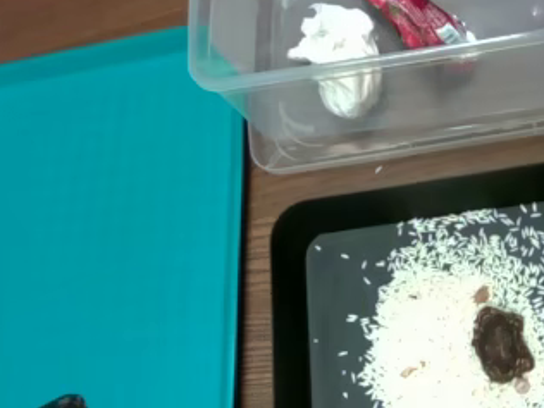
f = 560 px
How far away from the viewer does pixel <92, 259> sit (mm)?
The depth is 453 millimetres.

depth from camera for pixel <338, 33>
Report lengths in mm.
Pixel <338, 33> sits about 392 millimetres away.

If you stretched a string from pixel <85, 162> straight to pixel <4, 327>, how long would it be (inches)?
Roughly 5.6 inches in a straight line.

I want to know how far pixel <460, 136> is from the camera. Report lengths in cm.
Maybe 37.7 centimetres.

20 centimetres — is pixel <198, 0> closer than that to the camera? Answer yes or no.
No

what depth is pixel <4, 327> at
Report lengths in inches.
18.0 inches, roughly.

